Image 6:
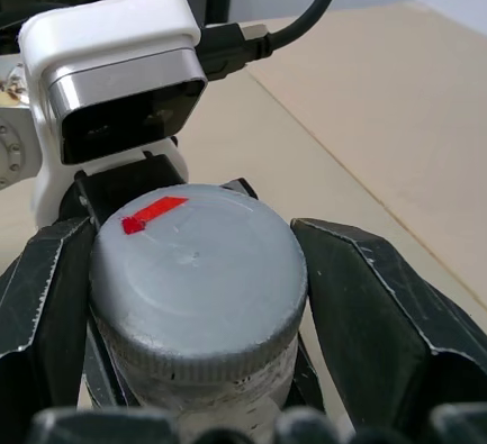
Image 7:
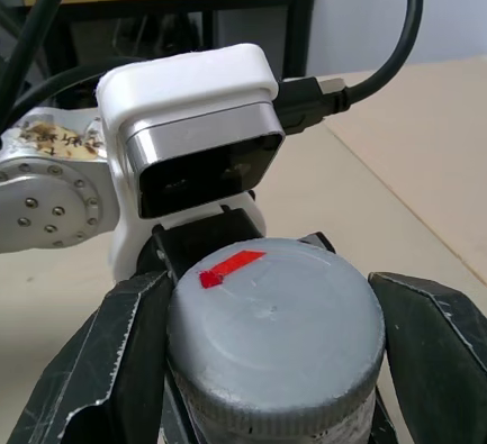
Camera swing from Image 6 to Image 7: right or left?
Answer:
left
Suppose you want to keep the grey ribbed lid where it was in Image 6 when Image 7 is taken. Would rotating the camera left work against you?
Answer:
yes
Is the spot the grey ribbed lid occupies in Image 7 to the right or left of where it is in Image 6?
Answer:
right
